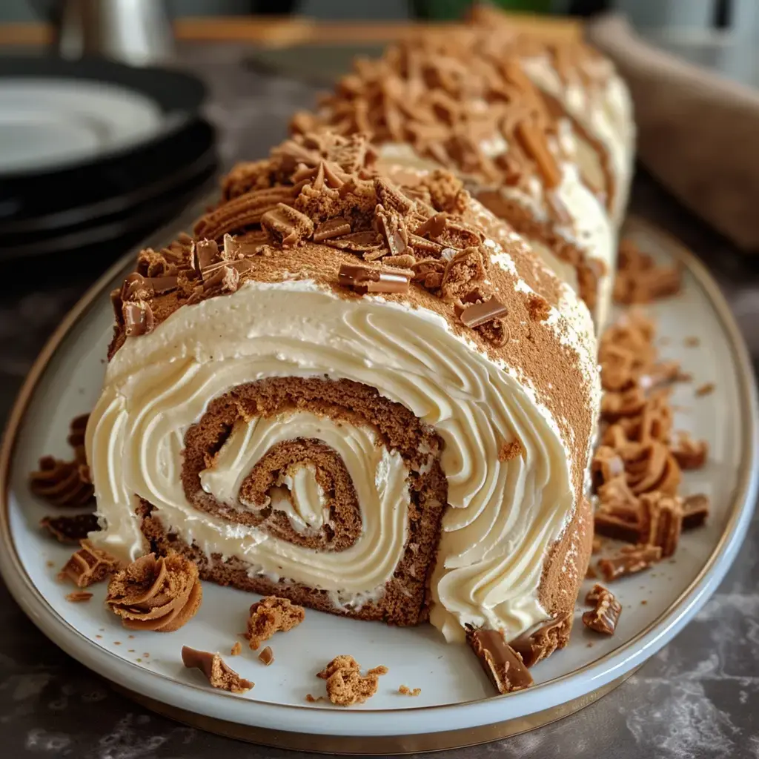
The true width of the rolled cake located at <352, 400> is 11.4 cm.
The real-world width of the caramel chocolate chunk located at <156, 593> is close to 2.1 cm.
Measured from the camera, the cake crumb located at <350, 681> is 31.4 cm away.
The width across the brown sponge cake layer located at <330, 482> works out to 5.9 cm.
